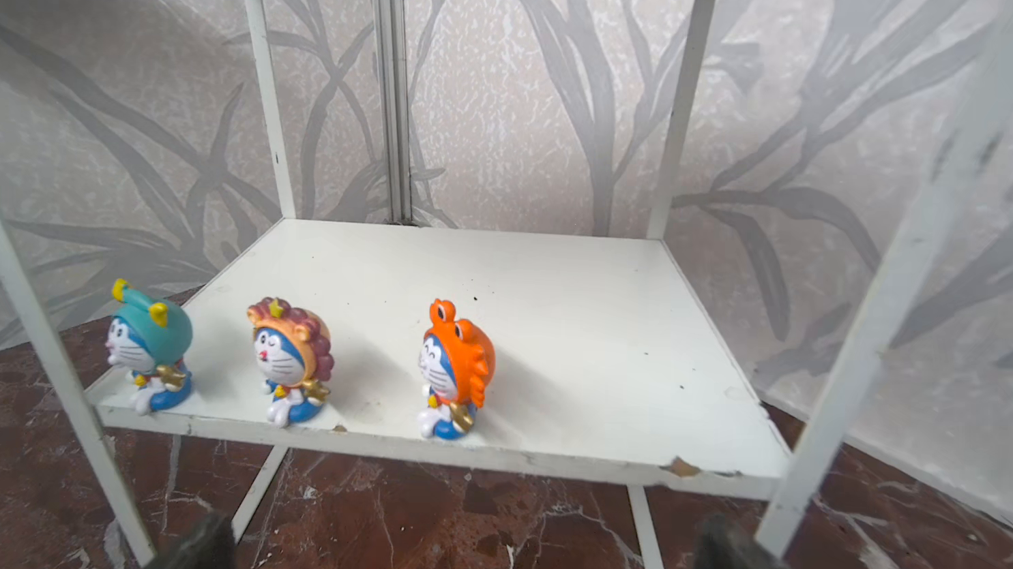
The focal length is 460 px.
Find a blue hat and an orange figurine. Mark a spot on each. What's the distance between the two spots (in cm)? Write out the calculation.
Blue hat: at (157, 320), depth ≈ 17.6 cm
Orange figurine: at (458, 357), depth ≈ 15.9 cm
Offset across the image ≈ 11.5 cm
Depth offset = 17.6 − 15.9 = 1.7 cm
Total distance = √(offset across the image² + depth offset²) = √(11.5² + 1.7²) = 11.6 cm
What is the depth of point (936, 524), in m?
0.329
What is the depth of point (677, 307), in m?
0.261
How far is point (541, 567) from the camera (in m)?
0.303
